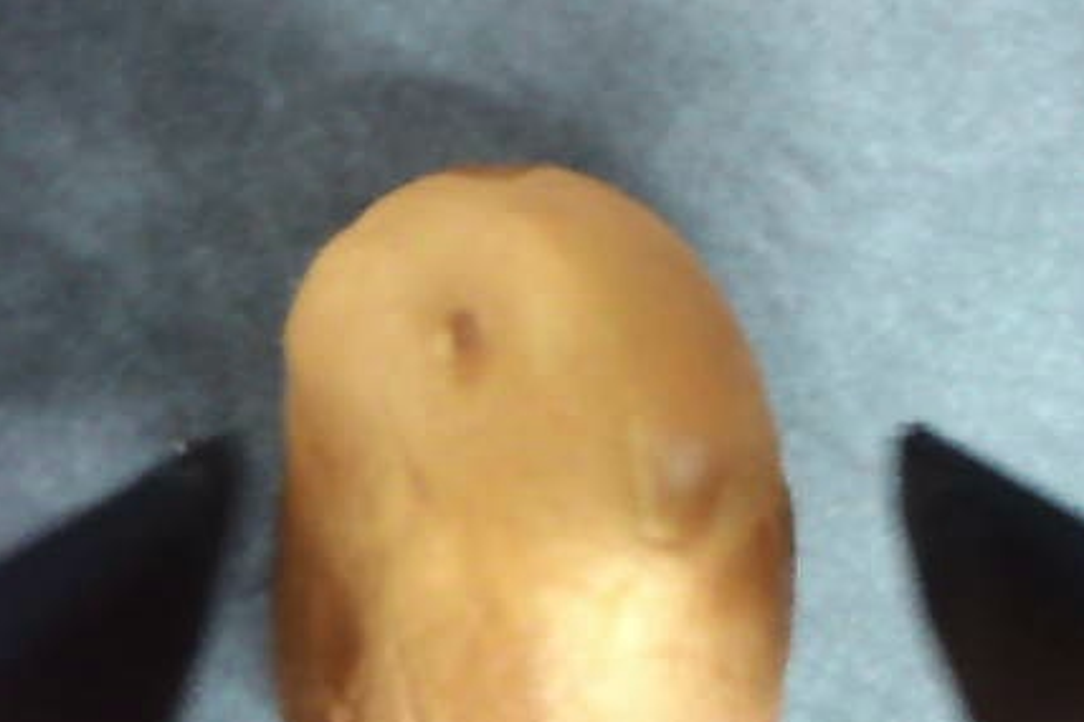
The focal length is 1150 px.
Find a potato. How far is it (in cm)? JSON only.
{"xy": [535, 513], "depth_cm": 10.6}
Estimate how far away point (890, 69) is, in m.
0.161
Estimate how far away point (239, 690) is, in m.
0.156
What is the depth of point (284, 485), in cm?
11.9
